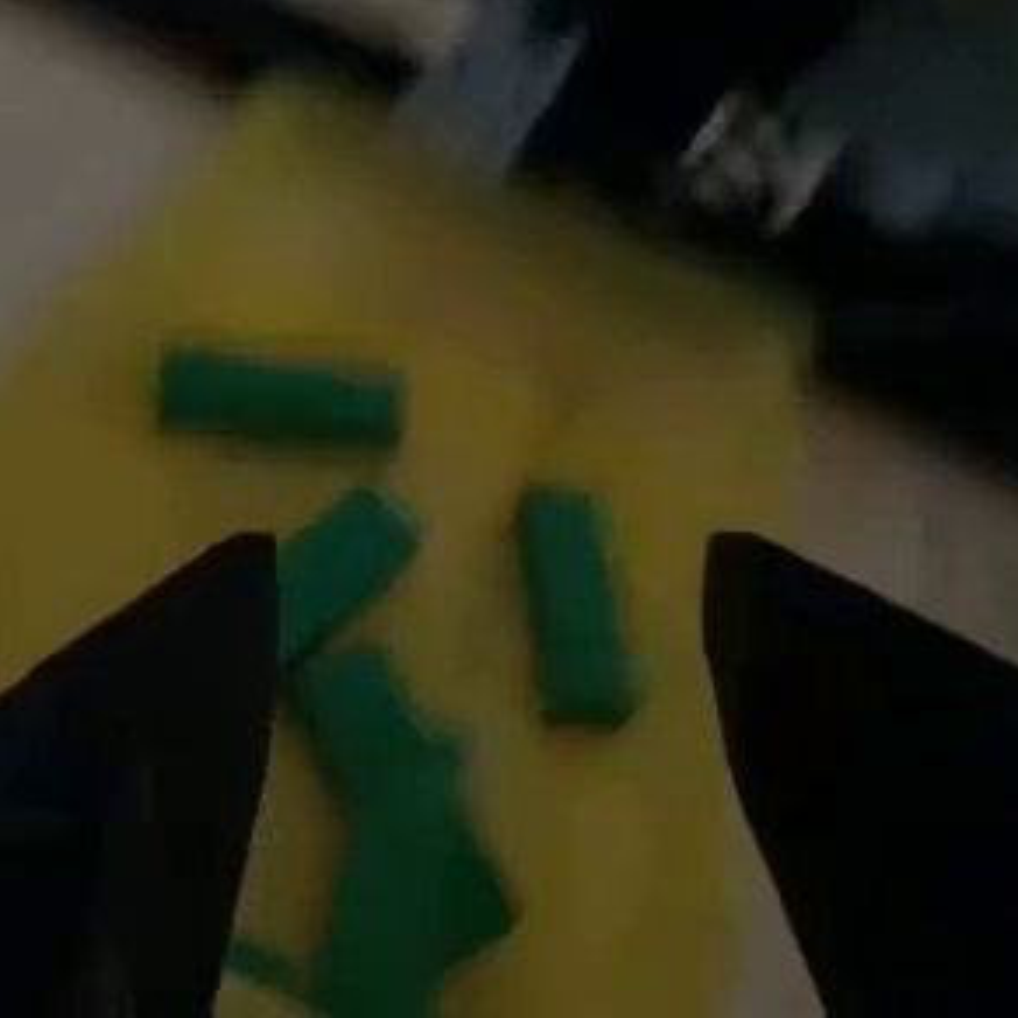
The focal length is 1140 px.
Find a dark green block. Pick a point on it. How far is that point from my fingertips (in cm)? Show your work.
Where the fingertips would meet: pixel (501, 595), depth ≈ 11.0 cm
Dark green block: pixel (585, 669), depth ≈ 30.0 cm
Forward = object depth − fingertip depth = 30.0 − 11.0 = 19.0 cm
Right of the fingertips ≈ 4.0 cm
Down from the fingertips ≈ 5.3 cm
Total distance = √(forward² + right² + down²) = √(19.0² + 4.0² + 5.3²) = 20.1 cm
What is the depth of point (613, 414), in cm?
37.2
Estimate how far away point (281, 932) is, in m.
0.243
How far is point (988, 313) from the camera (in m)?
0.433
